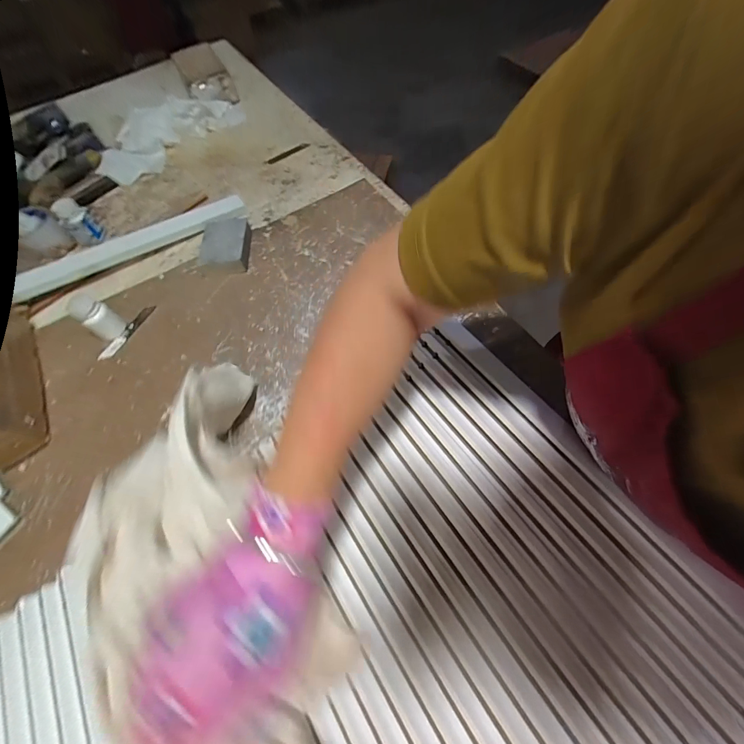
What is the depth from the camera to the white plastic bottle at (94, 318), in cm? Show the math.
Opposite edges: (72, 297), (122, 335)
True span across the view ≈ 8.6 cm
Span in the image = √((122 − 72)² + (335 − 297)²) = 63 px
Focal length ≈ 340 px
Depth = focal length × true span ÷ span in the image = 340 × 8.6 ÷ 63 = 46.4 cm
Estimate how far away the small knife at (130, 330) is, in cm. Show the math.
Opposite edges: (152, 306), (101, 360)
True span across the view ≈ 10.9 cm
Span in the image = √((152 − 101)² + (360 − 306)²) = 74 px
Depth = focal length × true span ÷ span in the image = 340 × 10.9 ÷ 74 = 50.1 cm
